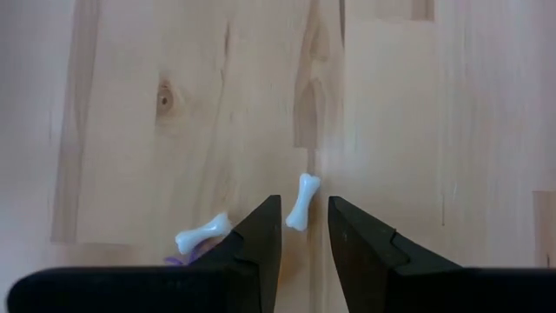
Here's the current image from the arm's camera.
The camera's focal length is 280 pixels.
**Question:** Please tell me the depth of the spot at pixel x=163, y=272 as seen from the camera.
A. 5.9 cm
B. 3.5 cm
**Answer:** B

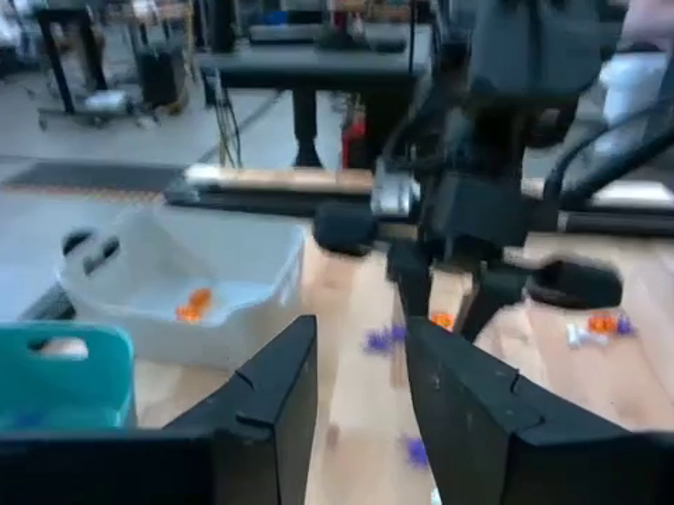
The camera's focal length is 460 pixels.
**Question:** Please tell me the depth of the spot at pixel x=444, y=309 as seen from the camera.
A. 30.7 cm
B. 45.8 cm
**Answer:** B

